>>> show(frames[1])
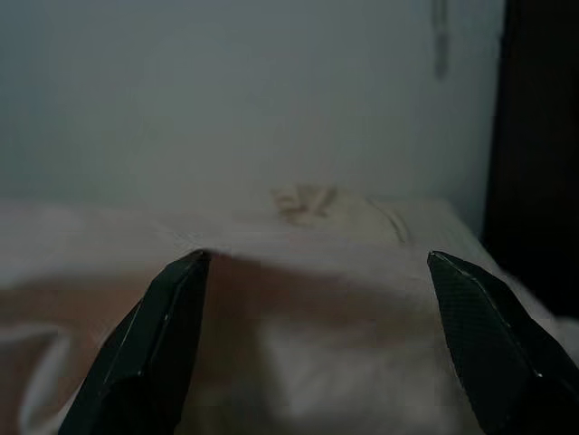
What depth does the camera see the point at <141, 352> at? approximately 0.07 m
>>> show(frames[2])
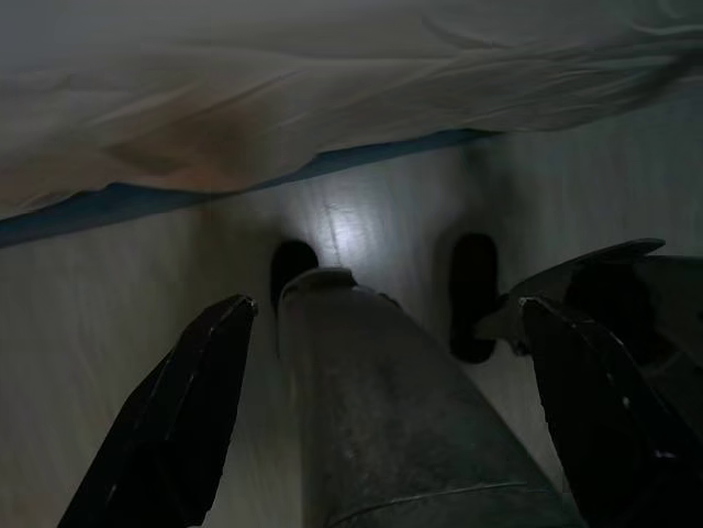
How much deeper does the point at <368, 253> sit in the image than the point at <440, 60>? approximately 0.43 m
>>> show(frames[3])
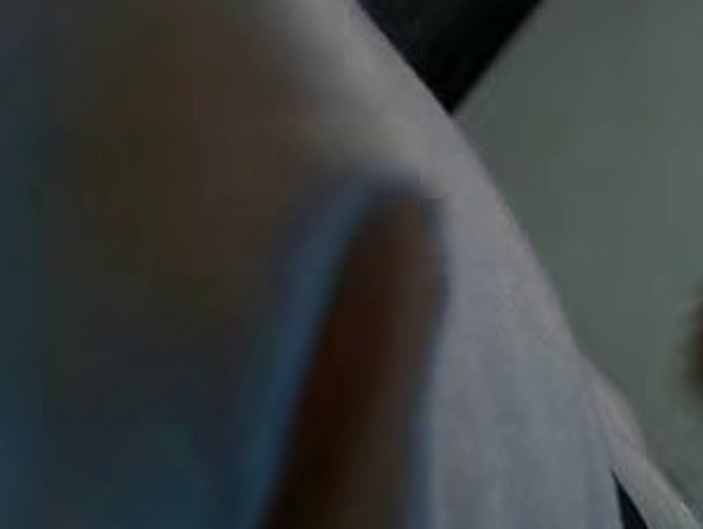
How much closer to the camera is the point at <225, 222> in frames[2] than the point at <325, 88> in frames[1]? 0.24 m
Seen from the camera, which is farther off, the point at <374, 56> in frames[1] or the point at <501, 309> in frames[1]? the point at <374, 56> in frames[1]
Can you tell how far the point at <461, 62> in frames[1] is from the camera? approximately 0.81 m
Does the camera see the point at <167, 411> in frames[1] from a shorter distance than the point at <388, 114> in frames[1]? yes
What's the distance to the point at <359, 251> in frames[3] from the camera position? approximately 0.06 m
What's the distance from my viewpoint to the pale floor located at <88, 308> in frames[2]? approximately 0.59 m
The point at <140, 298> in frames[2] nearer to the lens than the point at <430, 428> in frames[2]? no
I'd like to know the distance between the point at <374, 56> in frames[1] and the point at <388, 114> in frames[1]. approximately 0.13 m
